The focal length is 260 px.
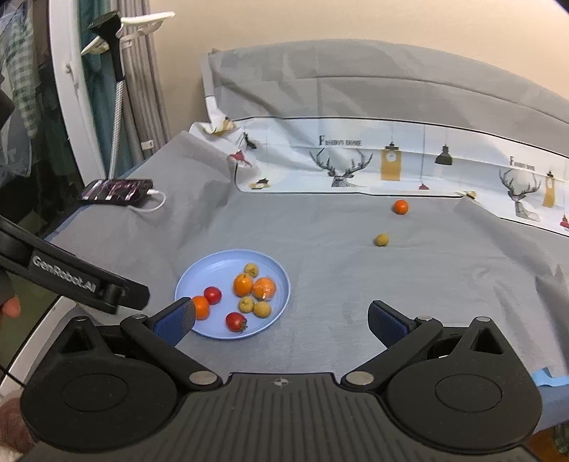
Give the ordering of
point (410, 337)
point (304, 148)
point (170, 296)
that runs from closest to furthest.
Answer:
point (410, 337) → point (170, 296) → point (304, 148)

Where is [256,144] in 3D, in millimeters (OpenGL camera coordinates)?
(-79, 288, -781)

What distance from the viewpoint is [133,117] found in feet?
2.827

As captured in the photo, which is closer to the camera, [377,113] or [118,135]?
[377,113]

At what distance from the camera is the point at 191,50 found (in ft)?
2.779

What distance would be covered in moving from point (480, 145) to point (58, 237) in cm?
104.2

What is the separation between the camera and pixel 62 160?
1344mm

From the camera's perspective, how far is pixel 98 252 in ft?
1.158

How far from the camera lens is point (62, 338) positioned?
6.3 centimetres

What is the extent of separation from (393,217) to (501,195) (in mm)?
433

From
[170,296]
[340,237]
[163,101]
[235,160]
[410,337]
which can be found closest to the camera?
[410,337]

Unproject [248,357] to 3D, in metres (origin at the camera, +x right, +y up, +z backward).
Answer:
(-0.051, -0.175, -0.366)

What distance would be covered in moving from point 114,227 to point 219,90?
0.587 m

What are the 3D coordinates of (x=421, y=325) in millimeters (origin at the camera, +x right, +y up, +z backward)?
(50, -31, -82)

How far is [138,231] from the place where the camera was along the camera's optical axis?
422 mm

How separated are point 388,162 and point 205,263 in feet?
1.930

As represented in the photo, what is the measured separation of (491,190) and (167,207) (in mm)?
909

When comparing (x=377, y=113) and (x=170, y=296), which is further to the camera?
(x=377, y=113)

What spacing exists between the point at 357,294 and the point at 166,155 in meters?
0.502

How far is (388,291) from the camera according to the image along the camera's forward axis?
1.478 feet

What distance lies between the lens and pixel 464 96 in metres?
0.558

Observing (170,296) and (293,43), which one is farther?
(293,43)

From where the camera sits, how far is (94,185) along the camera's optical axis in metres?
0.450
